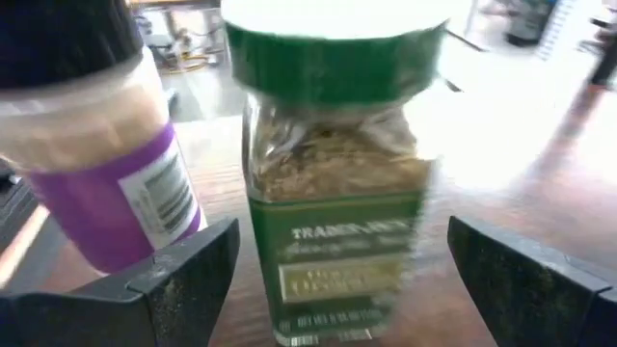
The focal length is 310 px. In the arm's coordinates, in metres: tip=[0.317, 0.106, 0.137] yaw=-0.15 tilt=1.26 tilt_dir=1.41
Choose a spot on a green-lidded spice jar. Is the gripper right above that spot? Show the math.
Green-lidded spice jar: pixel (333, 212)
Spot straight below the gripper: (332, 288)
Error right in the picture ≈ -0.005 m
Error up in the picture ≈ -0.021 m, ignoring height (the point only appears above the landing spot because of the viewpoint)
Picture right, in the arm's axes = (cos(yaw), sin(yaw)) = (cos(-0.15), sin(-0.15)) = (0.989, -0.149)
Picture up, in the arm's axes = (-sin(yaw), cos(yaw)) = (0.149, 0.989)
Move = error right · picture right + error up · picture up = -0.005 · (0.989, -0.149) + (-0.021) · (0.149, 0.989) = (-0.008, -0.020) m
Goal = tip + move = (0.317, 0.106) + (-0.008, -0.020) = (0.309, 0.086) m
Distance to move = √((-0.008)² + (-0.020)²) = 0.022 m
Lined up (within 0.02 m)? 0.022 ≥ 0.02, so no
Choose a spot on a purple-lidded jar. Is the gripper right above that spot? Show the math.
Purple-lidded jar: pixel (106, 173)
Spot straight below the gripper: (332, 288)
Error right in the picture ≈ -0.069 m
Error up in the picture ≈ -0.003 m
Picture right, in the arm's axes = (cos(yaw), sin(yaw)) = (cos(-0.15), sin(-0.15)) = (0.989, -0.149)
Picture up, in the arm's axes = (-sin(yaw), cos(yaw)) = (0.149, 0.989)
Move = error right · picture right + error up · picture up = -0.069 · (0.989, -0.149) + (-0.003) · (0.149, 0.989) = (-0.069, 0.007) m
Goal = tip + move = (0.317, 0.106) + (-0.069, 0.007) = (0.248, 0.113) m
Distance to move = √((-0.069)² + 0.007²) = 0.069 m
Lined up (within 0.02 m)? 0.069 ≥ 0.02, so no
